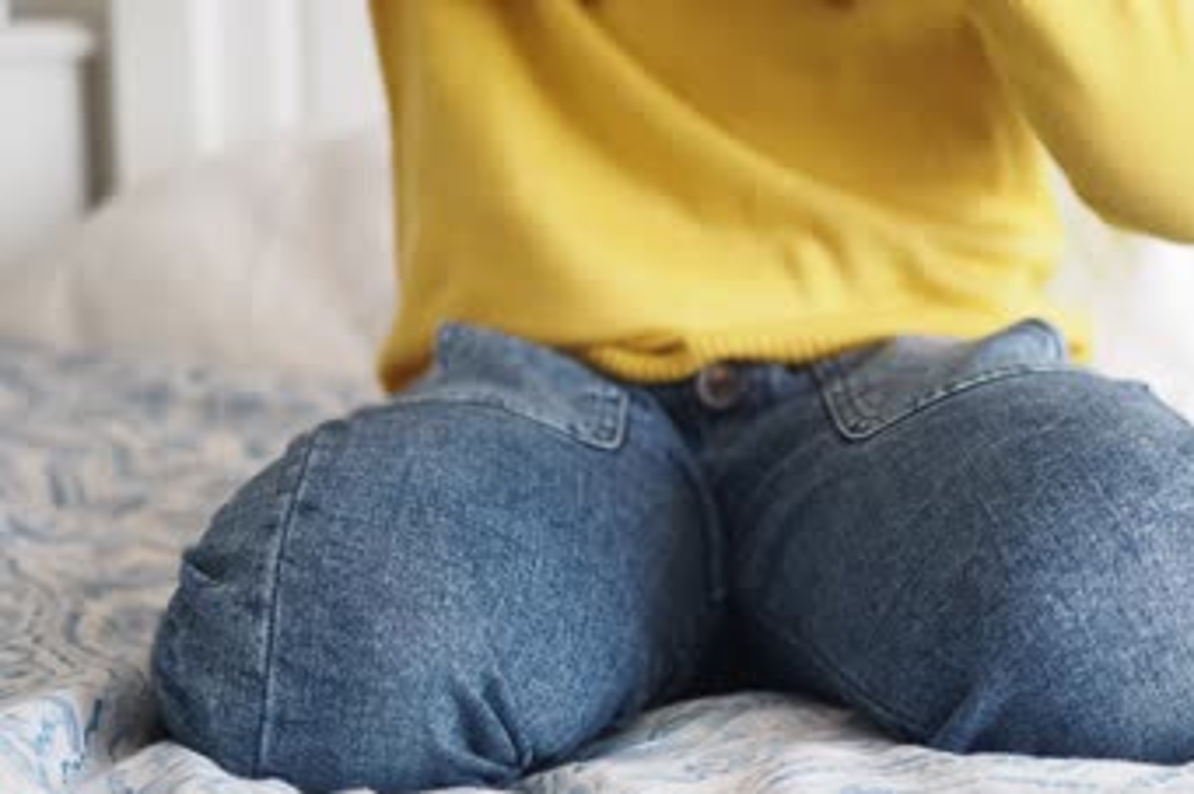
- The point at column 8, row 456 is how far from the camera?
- 201 centimetres
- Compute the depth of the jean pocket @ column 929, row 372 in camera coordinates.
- 168 centimetres
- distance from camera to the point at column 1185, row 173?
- 175 centimetres
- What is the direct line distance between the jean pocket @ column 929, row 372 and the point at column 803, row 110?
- 20 centimetres
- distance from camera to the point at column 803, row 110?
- 181 centimetres
